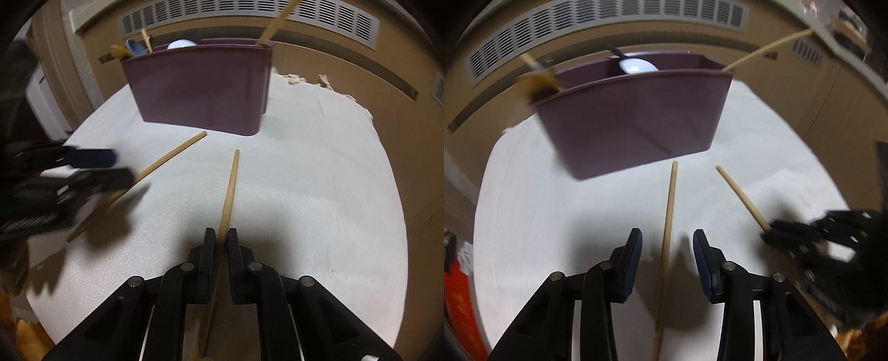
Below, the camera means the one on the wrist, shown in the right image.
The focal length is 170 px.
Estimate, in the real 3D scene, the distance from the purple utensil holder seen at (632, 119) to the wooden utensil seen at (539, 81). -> 8.7 cm.
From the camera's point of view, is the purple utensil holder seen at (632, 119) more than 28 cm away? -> No.
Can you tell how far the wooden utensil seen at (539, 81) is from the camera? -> 7.6 cm.
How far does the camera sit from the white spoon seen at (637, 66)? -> 11.1 cm.
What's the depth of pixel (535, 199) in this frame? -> 15.5 cm.
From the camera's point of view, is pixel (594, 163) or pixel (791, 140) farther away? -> Pixel (791, 140).
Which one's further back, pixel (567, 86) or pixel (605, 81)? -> Pixel (567, 86).
